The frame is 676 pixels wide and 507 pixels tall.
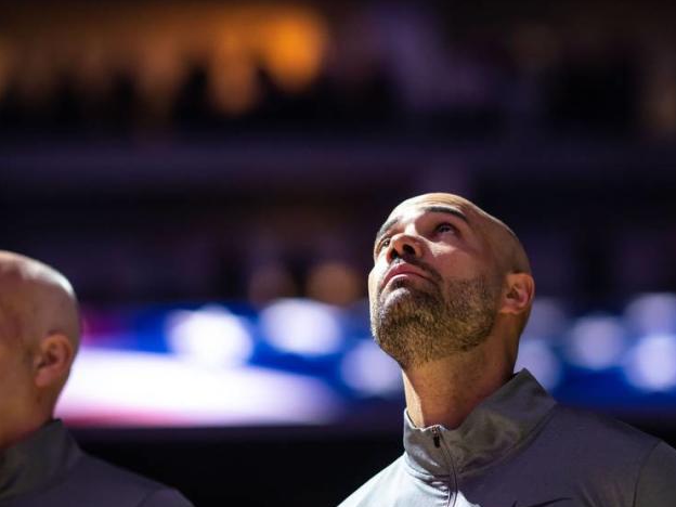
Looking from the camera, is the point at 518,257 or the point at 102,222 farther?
the point at 102,222

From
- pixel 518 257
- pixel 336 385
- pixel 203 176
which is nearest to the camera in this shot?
pixel 518 257

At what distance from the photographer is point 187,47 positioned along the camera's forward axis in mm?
12722

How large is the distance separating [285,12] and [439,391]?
856cm

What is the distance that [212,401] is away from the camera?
32.1 ft

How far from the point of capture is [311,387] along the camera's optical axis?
9.84 meters

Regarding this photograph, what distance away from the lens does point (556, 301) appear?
10.2 m

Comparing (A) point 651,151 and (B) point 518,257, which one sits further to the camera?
(A) point 651,151

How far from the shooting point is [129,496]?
16.8ft

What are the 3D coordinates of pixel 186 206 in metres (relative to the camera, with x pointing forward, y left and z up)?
(12.78, 0.71, 0.22)

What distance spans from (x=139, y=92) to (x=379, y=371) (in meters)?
2.64

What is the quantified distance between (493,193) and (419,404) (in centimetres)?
823

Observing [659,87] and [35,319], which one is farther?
[659,87]

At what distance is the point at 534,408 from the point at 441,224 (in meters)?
0.40

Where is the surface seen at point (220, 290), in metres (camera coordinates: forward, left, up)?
(11.72, 0.51, -0.16)

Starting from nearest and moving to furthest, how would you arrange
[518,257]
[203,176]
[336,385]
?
1. [518,257]
2. [336,385]
3. [203,176]

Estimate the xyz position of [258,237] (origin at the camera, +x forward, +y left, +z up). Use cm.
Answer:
(1214, 36, 7)

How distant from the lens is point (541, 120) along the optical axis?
1149cm

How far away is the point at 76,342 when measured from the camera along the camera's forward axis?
5.65m

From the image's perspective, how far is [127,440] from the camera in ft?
31.9

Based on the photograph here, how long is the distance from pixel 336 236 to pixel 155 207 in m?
1.03

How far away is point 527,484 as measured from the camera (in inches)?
167

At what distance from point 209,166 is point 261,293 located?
1.96 ft
